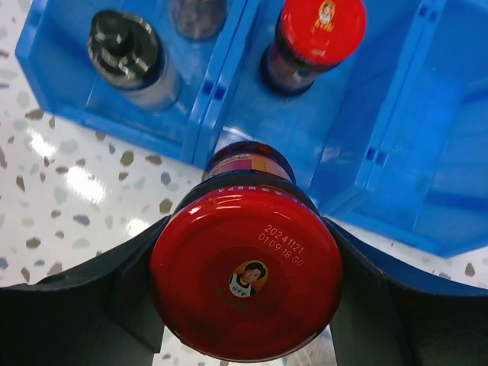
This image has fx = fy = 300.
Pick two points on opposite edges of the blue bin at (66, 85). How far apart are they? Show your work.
Real size ≈ 15.0 cm
Edge pixels: (28, 16), (215, 81)
Size in the image = √((215 - 28)² + (81 - 16)²) = 198 px
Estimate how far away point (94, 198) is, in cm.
34.7
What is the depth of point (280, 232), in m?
0.099
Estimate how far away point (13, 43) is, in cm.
32.7
